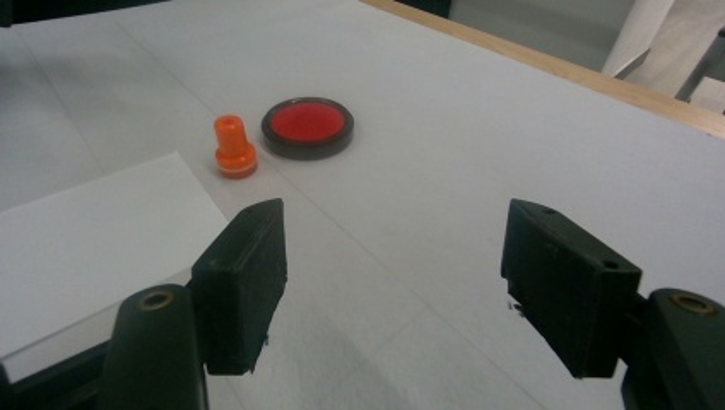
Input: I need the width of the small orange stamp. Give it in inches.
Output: 0.9in
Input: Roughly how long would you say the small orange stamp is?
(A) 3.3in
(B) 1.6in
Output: (B)
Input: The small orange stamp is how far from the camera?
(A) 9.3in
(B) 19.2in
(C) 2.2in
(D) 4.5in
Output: (A)
